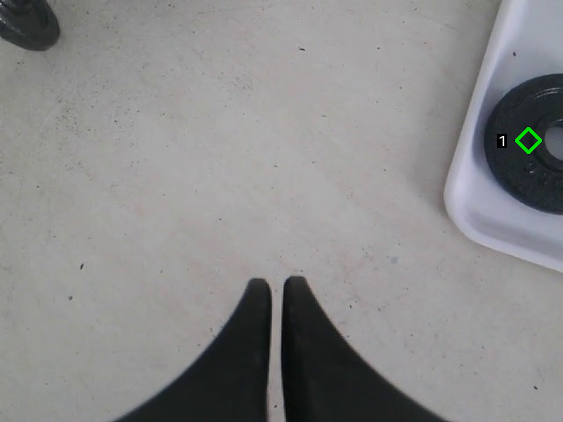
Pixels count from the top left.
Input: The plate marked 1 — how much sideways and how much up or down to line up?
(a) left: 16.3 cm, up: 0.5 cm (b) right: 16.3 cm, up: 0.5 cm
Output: (b) right: 16.3 cm, up: 0.5 cm
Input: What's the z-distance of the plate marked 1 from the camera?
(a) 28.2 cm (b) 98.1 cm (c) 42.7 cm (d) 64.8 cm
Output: (a) 28.2 cm
